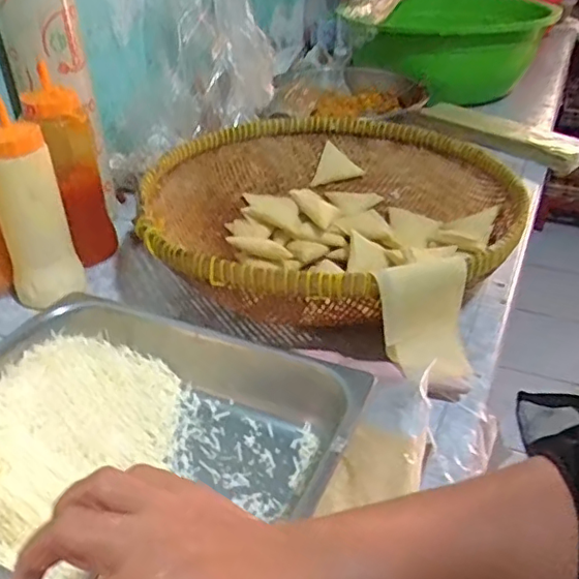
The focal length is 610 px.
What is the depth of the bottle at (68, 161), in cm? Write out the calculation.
Opposite edges: (38, 63), (112, 255)
True size ≈ 24.5 cm
Size in the image = √((112 − 38)² + (255 − 63)²) = 206 px
Distance = focal length × true size ÷ size in the image = 610 × 24.5 ÷ 206 = 72.5 cm
